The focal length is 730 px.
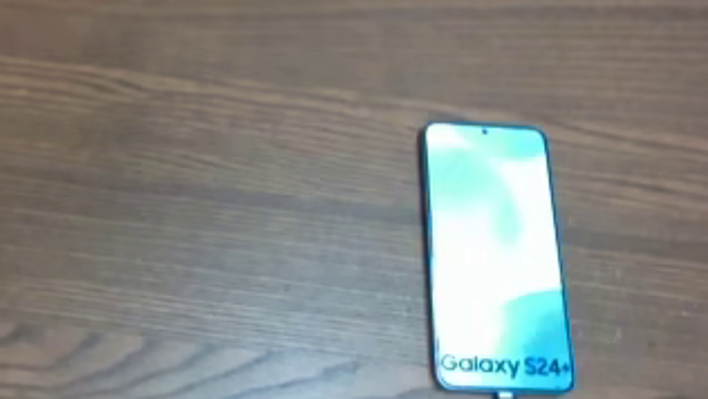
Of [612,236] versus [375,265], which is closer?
[375,265]

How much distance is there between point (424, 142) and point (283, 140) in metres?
0.08

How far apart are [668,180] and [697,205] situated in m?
0.02

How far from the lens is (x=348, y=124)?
1.465 feet

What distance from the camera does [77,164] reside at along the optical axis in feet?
1.30

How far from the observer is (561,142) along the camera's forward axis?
0.48m

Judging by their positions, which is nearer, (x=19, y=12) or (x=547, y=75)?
(x=19, y=12)

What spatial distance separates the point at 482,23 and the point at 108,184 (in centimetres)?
26.2

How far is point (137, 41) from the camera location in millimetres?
435

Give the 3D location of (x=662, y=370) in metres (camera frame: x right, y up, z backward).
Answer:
(0.166, -0.095, -0.433)

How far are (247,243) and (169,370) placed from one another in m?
0.08

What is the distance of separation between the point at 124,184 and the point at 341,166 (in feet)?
0.42

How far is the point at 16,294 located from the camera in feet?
1.19

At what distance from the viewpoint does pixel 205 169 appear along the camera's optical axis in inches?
16.30

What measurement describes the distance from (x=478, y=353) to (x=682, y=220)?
6.32 inches

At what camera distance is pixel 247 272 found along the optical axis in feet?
1.30

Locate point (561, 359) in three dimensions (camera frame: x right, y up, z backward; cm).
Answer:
(10.8, -8.6, -41.2)

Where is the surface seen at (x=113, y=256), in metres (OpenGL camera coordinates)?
(-0.132, -0.031, -0.382)

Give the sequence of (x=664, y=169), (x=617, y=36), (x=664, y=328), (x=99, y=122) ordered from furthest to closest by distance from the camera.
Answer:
(x=617, y=36)
(x=664, y=169)
(x=664, y=328)
(x=99, y=122)

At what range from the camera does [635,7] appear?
0.53 meters

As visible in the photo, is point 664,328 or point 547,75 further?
point 547,75

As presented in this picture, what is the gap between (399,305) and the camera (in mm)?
411

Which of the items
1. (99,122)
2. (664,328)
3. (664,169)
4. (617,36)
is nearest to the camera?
(99,122)
